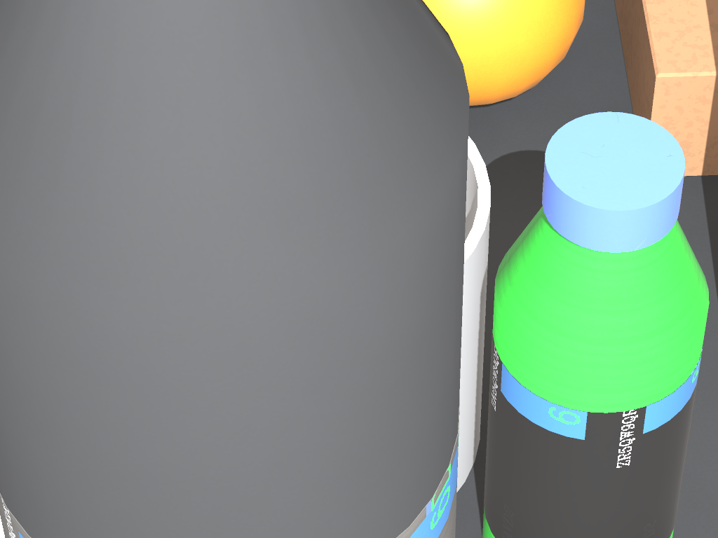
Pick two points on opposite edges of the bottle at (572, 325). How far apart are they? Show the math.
True size ≈ 4.8 cm
Opposite edges: (493, 322), (704, 332)
Apparent size = √((704 − 493)² + (332 − 322)²) = 211 px
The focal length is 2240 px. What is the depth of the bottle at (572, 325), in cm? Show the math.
Depth = focal length × true size / apparent size = 2240 × 4.8 / 211 = 51.0 cm
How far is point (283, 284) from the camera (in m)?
0.331
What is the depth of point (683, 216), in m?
0.661
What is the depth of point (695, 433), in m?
0.607
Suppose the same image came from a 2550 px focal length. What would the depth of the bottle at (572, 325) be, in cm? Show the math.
Depth = focal length × true size / apparent size = 2550 × 4.8 / 211 = 58.0 cm
